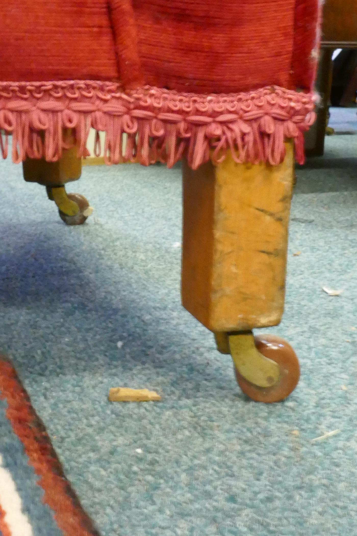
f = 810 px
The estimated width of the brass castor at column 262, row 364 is 3 centimetres.
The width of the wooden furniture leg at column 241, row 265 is 5 centimetres.
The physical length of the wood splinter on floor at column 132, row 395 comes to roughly 3 centimetres.
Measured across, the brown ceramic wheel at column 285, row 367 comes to 3 centimetres.
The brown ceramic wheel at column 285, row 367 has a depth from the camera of 41 centimetres.
